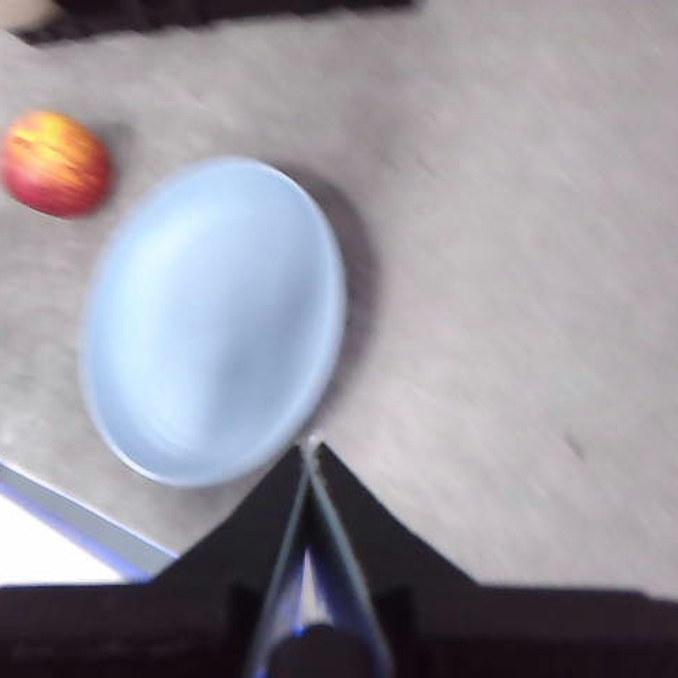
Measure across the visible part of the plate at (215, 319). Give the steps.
True size ≈ 19.7 cm
Edges: (139, 471), (286, 177)
Apparent size = √((286 - 139)² + (471 - 177)²) = 329 px
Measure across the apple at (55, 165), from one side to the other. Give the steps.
True size ≈ 7.0 cm
Edges: (34, 209), (77, 122)
Apparent size = √((77 - 34)² + (209 - 122)²) = 97 px
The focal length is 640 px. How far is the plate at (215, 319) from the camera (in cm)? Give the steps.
Distance = focal length · true size / apparent size = 640 · 19.7 / 329 = 38.3 cm
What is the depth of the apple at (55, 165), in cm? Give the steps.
Distance = focal length · true size / apparent size = 640 · 7.0 / 97 = 46.2 cm
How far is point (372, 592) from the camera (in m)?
0.076
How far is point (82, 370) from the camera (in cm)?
46.9
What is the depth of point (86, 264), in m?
0.493
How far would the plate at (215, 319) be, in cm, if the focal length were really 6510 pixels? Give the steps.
Distance = focal length · true size / apparent size = 6510 · 19.7 / 329 = 389.8 cm
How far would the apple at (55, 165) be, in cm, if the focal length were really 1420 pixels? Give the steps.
Distance = focal length · true size / apparent size = 1420 · 7.0 / 97 = 102.5 cm
